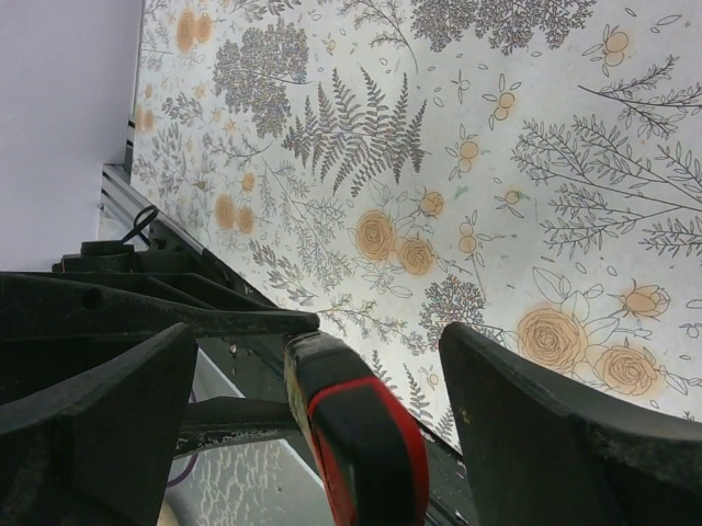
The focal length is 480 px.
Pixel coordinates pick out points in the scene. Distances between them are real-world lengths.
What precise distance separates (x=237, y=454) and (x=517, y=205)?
426 mm

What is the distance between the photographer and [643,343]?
0.26 m

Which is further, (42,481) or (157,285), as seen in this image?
(157,285)

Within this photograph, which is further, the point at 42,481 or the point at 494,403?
the point at 494,403

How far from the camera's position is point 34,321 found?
148 millimetres

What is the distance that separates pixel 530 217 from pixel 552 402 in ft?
0.73

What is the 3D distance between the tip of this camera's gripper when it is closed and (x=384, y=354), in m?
0.24

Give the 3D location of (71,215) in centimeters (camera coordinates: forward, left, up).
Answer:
(75.2, 46.1, 7.9)

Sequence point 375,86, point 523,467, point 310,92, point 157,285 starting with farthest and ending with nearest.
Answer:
point 310,92 → point 375,86 → point 157,285 → point 523,467

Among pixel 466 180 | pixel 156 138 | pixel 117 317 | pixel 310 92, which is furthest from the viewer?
pixel 156 138

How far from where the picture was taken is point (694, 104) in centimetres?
23.2

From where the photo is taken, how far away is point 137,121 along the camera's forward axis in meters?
0.65

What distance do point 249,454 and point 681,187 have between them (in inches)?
18.35

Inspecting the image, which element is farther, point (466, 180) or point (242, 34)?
point (242, 34)

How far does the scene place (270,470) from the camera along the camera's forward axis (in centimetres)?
49.7

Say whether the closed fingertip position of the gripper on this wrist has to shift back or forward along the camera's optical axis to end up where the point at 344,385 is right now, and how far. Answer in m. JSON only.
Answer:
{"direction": "back", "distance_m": 0.053}

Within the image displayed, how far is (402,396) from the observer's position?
1.212 feet

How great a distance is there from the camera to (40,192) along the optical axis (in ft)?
2.30

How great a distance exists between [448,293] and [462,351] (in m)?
0.21

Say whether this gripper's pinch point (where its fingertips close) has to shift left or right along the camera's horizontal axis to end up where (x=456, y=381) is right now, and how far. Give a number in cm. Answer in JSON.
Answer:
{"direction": "right", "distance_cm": 4.0}

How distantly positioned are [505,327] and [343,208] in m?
0.16

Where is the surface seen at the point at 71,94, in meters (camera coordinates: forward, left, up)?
(0.676, 0.415, 0.250)

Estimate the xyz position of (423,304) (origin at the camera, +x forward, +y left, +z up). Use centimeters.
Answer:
(34.7, -5.2, -3.0)

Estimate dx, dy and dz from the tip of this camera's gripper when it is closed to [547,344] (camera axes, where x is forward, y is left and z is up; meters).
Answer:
(0.140, -0.127, -0.029)

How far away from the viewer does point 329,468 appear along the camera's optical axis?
3.52 inches

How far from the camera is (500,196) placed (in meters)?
0.30

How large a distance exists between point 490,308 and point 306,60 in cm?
25.8
